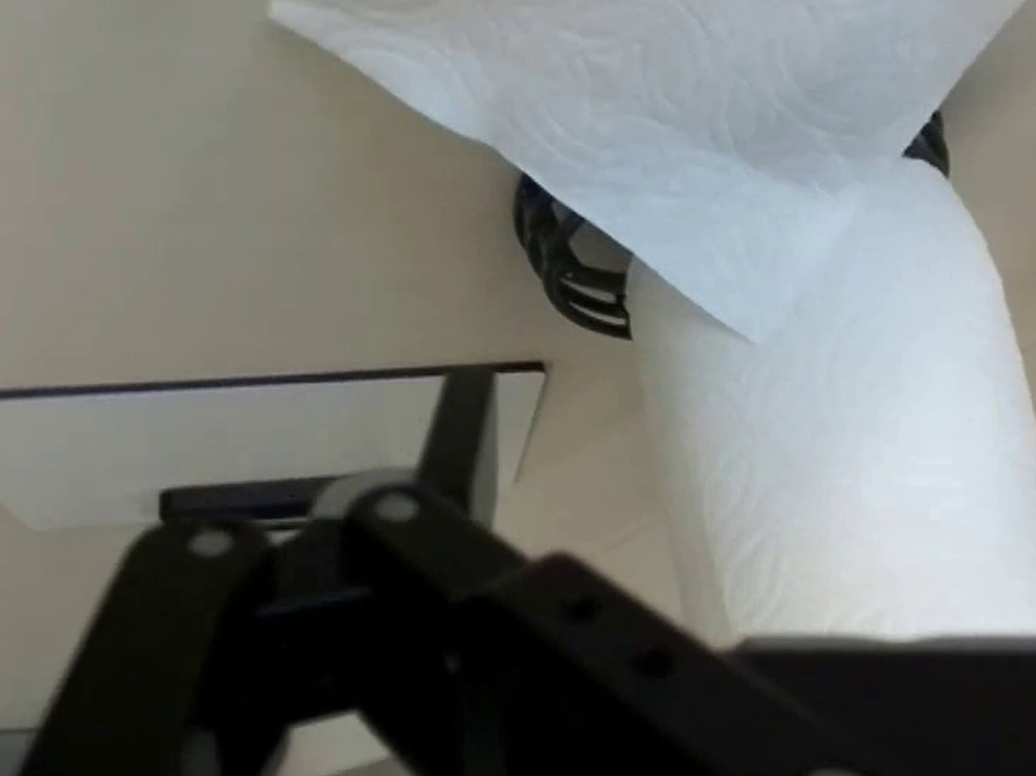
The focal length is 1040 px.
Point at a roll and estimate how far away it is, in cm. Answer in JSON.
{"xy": [866, 526], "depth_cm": 28.5}
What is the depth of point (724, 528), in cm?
30.4
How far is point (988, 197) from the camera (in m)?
0.447
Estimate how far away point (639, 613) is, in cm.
9.2
